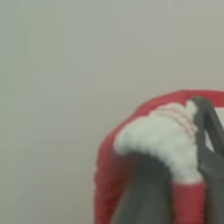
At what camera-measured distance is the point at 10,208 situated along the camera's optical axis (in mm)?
272

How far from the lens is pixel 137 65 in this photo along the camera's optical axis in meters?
0.333

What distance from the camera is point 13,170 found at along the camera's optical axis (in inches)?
10.43

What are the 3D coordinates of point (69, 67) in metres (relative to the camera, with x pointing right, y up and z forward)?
(-0.030, 0.034, 0.263)

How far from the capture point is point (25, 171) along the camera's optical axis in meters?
0.268

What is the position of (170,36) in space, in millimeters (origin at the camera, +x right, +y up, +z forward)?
(59, 76, 333)

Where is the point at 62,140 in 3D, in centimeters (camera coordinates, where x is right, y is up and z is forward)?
(-3.6, -2.1, 27.0)

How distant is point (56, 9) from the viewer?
10.37 inches

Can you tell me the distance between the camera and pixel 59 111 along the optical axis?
264 millimetres

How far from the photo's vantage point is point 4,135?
0.841 feet

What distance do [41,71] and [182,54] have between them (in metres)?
0.155

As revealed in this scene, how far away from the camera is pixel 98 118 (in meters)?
0.275

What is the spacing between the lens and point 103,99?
0.897 feet
